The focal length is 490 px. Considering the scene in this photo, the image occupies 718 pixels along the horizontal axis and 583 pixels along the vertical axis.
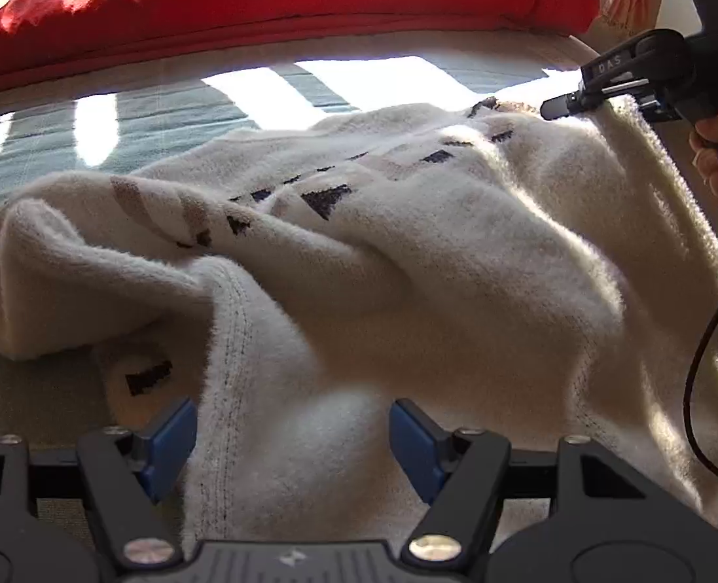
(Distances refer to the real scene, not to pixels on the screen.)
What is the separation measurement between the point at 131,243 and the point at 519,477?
0.739 ft

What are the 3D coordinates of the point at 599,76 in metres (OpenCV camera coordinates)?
(0.175, -0.149, 0.291)

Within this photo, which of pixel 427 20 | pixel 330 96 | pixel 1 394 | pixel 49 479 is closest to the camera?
pixel 49 479

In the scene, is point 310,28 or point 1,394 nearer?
point 1,394

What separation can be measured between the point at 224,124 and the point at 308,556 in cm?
52.4

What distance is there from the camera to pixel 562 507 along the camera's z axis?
0.070 m

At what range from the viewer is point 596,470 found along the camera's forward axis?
0.271 feet

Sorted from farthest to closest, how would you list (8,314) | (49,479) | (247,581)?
(8,314), (49,479), (247,581)

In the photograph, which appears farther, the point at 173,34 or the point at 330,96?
the point at 173,34

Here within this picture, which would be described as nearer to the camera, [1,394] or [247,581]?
[247,581]

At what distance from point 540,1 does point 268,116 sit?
70.2 cm

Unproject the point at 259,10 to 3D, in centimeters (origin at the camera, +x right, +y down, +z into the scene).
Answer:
(-14.6, -45.2, 67.8)

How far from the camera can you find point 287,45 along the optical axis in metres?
0.696

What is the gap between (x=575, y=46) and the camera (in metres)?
0.915

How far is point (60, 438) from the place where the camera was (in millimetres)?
236

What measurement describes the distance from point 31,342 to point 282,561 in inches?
9.63

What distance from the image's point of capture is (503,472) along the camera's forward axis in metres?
0.086

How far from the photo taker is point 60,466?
0.254 ft

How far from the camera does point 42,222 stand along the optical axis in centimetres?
19.5

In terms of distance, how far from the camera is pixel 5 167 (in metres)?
0.431

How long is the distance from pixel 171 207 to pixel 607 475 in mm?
224

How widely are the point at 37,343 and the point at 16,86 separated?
626 millimetres

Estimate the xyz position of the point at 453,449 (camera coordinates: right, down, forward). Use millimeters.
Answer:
(21, 34, 101)
